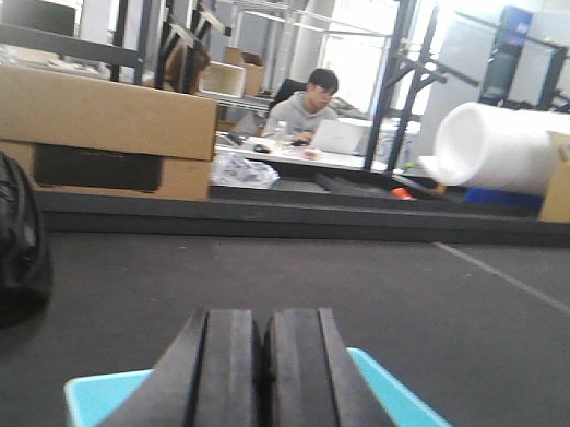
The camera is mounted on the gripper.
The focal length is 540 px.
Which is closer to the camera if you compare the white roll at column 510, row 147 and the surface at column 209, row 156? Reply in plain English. Going with the surface at column 209, row 156.
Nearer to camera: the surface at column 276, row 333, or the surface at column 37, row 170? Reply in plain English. The surface at column 276, row 333 is the nearer one.
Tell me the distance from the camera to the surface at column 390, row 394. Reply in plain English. That's 58.6 centimetres.
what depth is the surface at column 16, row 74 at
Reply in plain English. Around 96.1 centimetres.
